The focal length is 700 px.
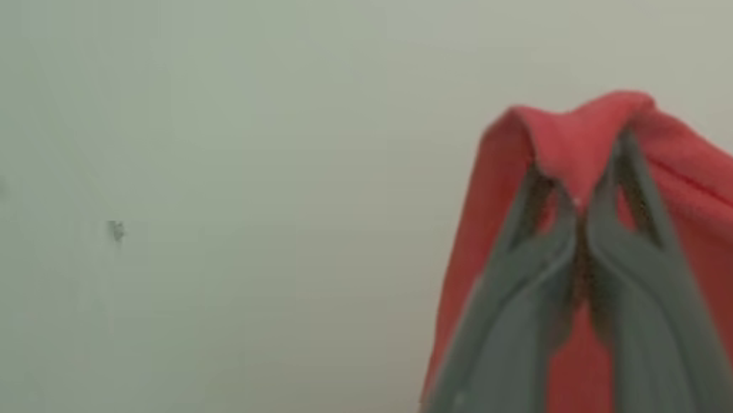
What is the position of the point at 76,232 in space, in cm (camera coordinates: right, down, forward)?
(-8.4, 0.7, 24.2)

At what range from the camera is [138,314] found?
0.257 meters

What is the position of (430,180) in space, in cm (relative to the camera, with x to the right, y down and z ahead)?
(2.5, -1.0, 27.3)

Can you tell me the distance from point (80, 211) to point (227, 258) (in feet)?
0.151

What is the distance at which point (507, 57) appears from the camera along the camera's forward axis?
26.4 centimetres

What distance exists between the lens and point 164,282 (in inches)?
10.08

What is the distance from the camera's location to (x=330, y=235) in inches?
10.57

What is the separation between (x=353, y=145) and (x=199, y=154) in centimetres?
4.9

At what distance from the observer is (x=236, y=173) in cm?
25.0

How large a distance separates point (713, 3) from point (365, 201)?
0.181 metres

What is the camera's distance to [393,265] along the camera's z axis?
11.09 inches

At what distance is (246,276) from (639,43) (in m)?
0.182

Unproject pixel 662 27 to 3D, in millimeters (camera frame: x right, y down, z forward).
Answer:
(129, -78, 281)

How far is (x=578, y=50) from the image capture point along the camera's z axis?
27.3cm

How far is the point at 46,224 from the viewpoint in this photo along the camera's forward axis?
9.39 inches

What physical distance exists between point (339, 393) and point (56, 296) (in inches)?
4.18

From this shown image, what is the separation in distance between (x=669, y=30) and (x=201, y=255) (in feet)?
0.682

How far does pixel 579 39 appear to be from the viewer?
271 mm
